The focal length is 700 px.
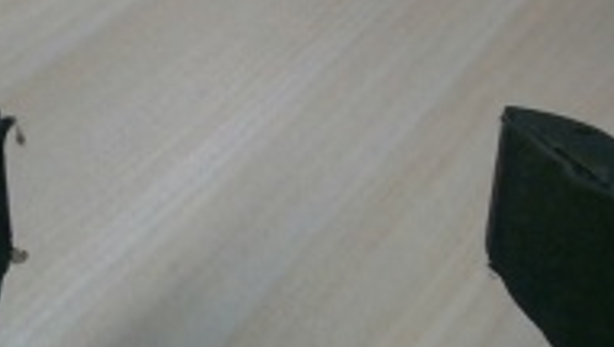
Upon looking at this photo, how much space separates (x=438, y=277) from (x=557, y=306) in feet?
0.274

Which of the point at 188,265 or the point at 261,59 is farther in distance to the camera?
the point at 261,59

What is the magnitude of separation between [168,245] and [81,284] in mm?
21

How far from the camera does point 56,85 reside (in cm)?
16.9

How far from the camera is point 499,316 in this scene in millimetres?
170

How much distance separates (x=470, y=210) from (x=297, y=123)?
0.156 ft

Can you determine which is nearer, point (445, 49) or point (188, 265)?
point (188, 265)

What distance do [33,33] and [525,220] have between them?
0.448 ft

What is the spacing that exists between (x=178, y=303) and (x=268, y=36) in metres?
0.082

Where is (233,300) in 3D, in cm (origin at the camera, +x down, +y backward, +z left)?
(2.7, -15.4, 1.7)

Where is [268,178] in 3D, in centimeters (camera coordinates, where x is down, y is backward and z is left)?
(0.1, -17.2, 1.0)

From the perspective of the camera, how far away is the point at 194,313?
0.150m

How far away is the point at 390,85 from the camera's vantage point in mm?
198

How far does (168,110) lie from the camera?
0.174 meters

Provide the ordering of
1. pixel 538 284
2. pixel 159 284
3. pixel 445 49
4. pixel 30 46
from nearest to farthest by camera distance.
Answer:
pixel 538 284, pixel 159 284, pixel 30 46, pixel 445 49

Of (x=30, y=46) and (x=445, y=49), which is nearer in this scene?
(x=30, y=46)

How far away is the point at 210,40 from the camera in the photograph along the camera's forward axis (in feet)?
0.623

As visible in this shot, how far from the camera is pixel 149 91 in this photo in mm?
176

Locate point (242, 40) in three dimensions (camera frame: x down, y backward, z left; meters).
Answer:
(-0.037, -0.193, 0.018)

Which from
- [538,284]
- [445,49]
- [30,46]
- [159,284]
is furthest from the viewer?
[445,49]

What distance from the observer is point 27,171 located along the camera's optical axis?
155mm

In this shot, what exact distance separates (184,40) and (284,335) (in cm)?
8.4

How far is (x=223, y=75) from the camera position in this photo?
185 mm
